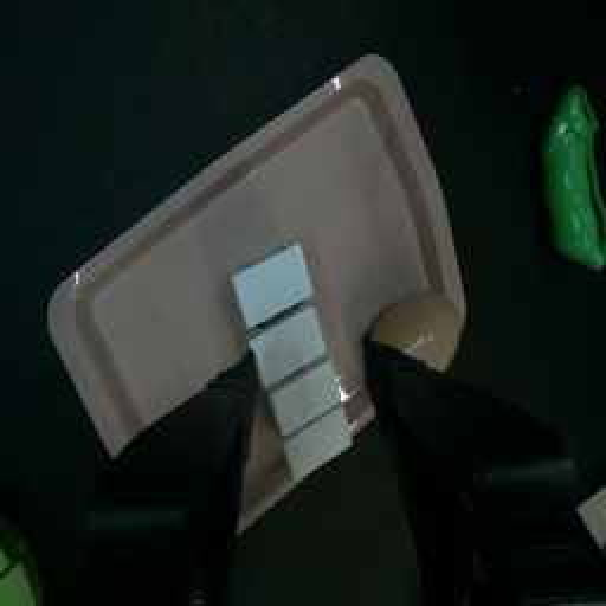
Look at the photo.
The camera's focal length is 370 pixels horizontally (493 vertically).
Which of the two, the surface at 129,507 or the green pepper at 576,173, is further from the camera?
The green pepper at 576,173.

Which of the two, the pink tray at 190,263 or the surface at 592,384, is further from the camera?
The surface at 592,384.

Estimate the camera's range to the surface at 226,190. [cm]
20.4 centimeters.

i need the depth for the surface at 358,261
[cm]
22.8 centimeters.

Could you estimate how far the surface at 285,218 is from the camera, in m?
0.213 meters.

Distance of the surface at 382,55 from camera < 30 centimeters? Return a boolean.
True

